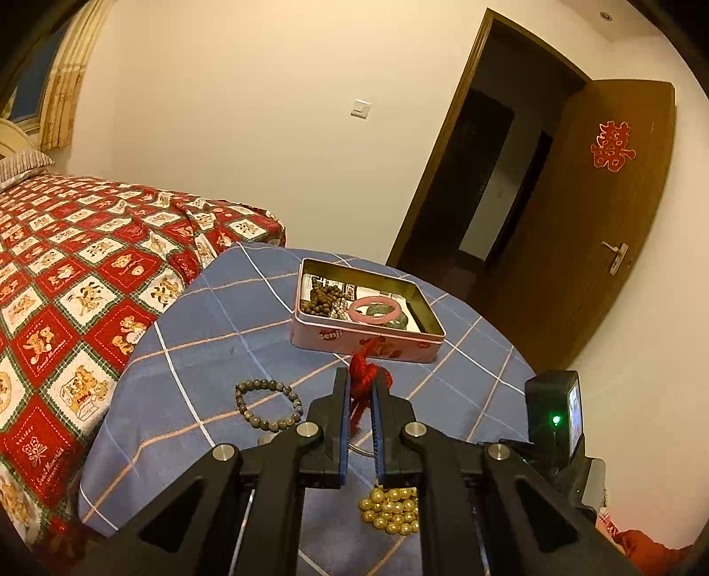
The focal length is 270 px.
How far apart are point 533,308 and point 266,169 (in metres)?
1.688

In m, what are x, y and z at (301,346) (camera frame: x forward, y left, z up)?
(0.311, 0.065, -0.048)

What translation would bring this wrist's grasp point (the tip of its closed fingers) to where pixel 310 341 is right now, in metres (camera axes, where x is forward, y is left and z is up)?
(0.178, 0.054, -0.007)

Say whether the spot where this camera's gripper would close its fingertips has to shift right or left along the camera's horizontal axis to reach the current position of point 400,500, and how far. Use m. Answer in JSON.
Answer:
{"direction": "right", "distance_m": 0.035}

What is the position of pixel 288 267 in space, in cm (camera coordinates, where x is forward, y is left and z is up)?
(44.6, 11.5, 6.3)

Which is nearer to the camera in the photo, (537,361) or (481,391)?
(481,391)

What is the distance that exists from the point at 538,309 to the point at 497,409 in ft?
4.094

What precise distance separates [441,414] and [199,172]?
173.8cm

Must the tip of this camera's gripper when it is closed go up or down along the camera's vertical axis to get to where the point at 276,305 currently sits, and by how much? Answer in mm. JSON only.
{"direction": "up", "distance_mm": 34}

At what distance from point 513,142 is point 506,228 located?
1.102 metres

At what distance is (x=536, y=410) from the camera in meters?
0.129

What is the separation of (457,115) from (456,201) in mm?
1830

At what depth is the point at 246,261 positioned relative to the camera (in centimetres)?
40.5

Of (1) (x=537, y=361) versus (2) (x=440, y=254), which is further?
(2) (x=440, y=254)

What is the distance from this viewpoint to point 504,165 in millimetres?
2564

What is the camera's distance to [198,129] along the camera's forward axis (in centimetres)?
116.3

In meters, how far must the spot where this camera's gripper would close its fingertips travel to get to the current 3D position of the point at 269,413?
0.140

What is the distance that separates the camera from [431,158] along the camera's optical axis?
50.46 inches

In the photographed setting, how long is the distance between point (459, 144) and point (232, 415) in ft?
10.533

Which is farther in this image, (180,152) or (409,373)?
(180,152)

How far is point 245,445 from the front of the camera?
0.615 feet

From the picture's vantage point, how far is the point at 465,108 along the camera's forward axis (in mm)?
2256

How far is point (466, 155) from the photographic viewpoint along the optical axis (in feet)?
8.375

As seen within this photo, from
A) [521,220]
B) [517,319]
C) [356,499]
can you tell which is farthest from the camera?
[521,220]

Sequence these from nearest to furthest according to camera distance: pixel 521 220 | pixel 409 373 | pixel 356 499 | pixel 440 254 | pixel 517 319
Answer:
pixel 356 499, pixel 409 373, pixel 517 319, pixel 521 220, pixel 440 254

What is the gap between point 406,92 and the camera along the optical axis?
1090 mm

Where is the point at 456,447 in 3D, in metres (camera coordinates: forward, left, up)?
(0.069, -0.029, -0.042)
